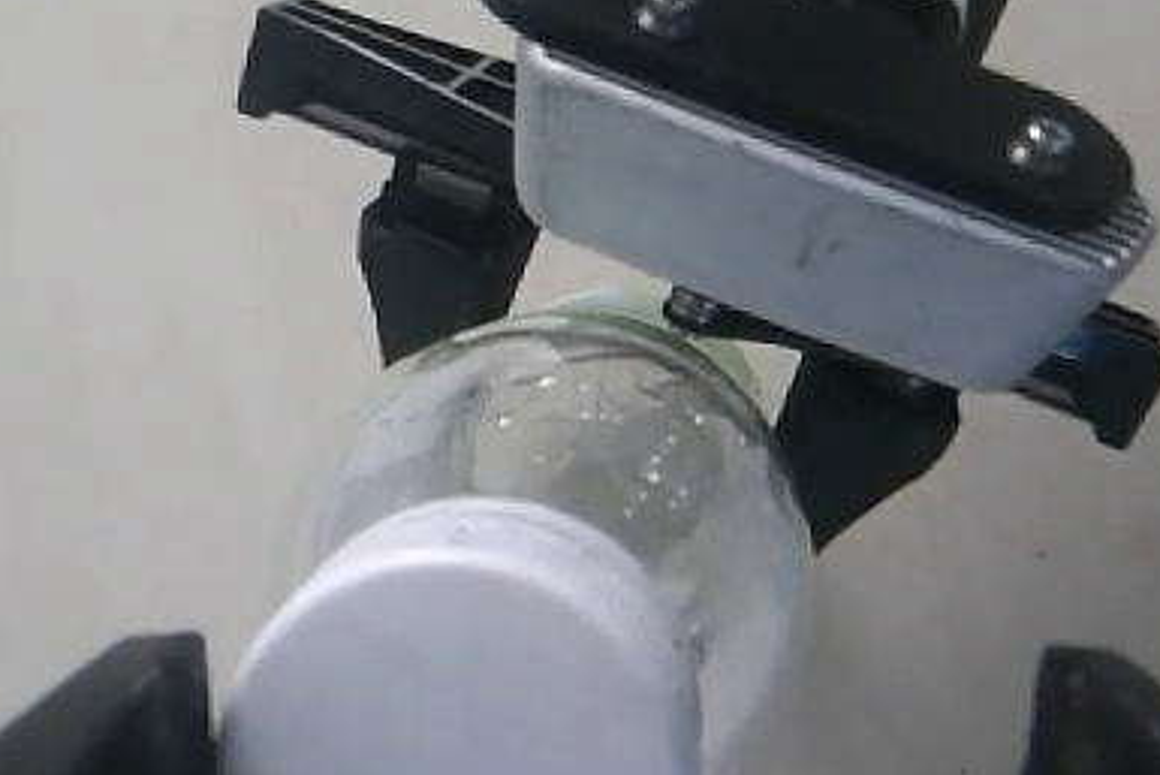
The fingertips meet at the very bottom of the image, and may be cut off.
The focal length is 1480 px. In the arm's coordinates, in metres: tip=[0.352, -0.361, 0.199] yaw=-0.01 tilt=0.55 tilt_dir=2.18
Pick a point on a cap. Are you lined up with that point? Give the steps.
Cap: pixel (459, 755)
Spot straight below the gripper: (638, 751)
Gap right in the picture ≈ -0.013 m
Gap up in the picture ≈ 0.001 m
Picture right, in the arm's axes = (cos(yaw), sin(yaw)) = (cos(-0.01), sin(-0.01)) = (1.000, -0.010)
Picture up, in the arm's axes = (-sin(yaw), cos(yaw)) = (0.010, 1.000)
Move = gap right · picture right + gap up · picture up = -0.013 · (1.000, -0.010) + 0.001 · (0.010, 1.000) = (-0.013, 0.001) m
New position = tip + move = (0.352, -0.361) + (-0.013, 0.001) = (0.339, -0.360) m
Length of the move = √((-0.013)² + 0.001²) = 0.013 m
Lined up (within 0.02 m)? 0.013 < 0.02, so yes
